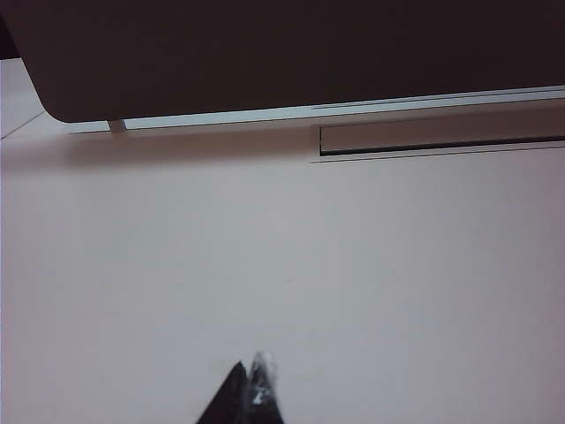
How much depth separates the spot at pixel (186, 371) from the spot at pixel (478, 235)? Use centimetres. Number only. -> 8.4
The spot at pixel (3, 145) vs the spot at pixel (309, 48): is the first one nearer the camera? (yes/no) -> No
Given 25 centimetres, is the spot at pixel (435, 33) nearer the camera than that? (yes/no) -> No
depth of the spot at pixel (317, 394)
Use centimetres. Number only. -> 23.3
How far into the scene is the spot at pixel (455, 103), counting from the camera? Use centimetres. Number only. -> 57.5
